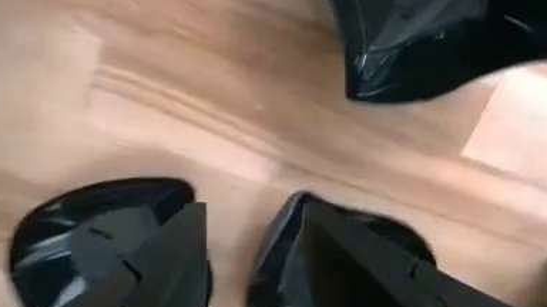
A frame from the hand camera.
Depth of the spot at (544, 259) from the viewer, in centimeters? 24.6 centimeters
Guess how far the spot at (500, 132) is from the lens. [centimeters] 22.4 centimeters
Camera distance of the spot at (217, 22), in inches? 7.7 inches
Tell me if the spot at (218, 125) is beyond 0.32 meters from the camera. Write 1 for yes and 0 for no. 0
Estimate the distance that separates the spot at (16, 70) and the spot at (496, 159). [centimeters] 22.2 centimeters
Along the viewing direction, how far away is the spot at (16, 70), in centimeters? 19.1 centimeters
